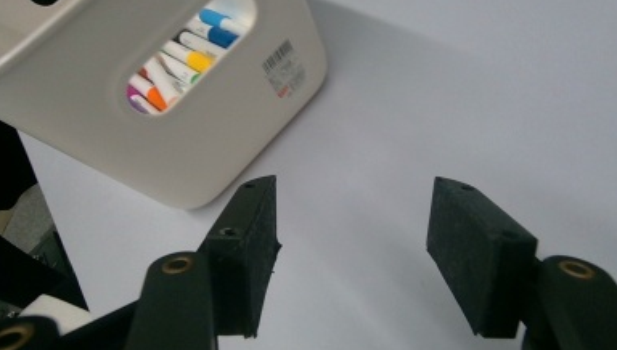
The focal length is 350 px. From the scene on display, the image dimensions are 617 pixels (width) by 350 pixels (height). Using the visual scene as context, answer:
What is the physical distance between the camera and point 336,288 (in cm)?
19.7

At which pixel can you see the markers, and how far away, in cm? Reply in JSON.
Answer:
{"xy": [172, 63], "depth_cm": 33.7}

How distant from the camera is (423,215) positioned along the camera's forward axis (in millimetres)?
199

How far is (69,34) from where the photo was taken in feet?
0.467

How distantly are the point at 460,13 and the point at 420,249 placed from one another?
0.186 m

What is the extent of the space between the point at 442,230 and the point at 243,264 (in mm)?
55

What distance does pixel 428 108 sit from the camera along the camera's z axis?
0.758 ft

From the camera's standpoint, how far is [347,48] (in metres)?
0.286

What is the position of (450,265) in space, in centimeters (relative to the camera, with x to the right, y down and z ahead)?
(3.7, 2.4, 8.9)

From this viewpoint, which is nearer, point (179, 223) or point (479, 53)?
point (479, 53)

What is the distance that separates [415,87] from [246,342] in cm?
19.8

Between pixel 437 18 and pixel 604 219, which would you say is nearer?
pixel 604 219

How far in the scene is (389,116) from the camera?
0.785 feet

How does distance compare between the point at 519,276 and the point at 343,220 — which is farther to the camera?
the point at 343,220

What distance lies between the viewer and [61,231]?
311mm

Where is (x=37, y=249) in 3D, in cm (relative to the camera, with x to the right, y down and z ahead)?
(-105.5, 29.2, 138.5)

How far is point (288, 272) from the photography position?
0.698 ft

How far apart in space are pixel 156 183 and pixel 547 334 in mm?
208
